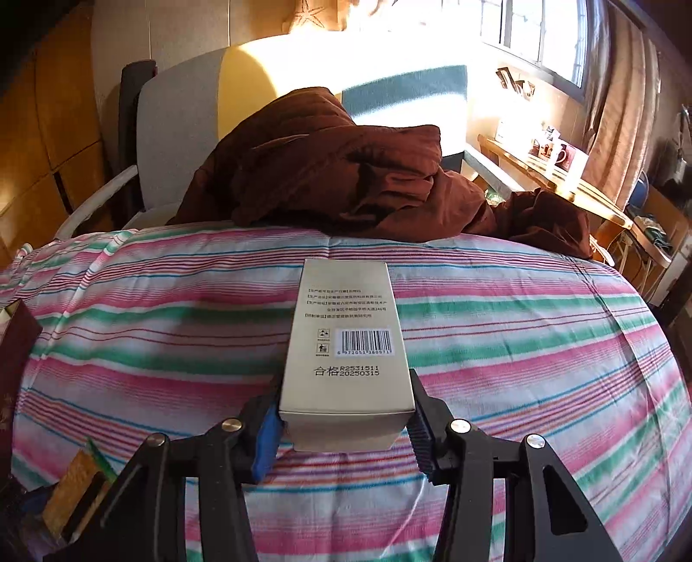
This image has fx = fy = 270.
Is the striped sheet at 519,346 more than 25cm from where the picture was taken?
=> No.
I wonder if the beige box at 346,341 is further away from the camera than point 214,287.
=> No.
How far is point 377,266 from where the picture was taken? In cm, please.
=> 13.4cm.
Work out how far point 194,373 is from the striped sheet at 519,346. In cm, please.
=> 24.3cm.
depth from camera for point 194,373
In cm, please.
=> 15.4cm.
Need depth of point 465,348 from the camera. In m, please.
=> 0.178m.
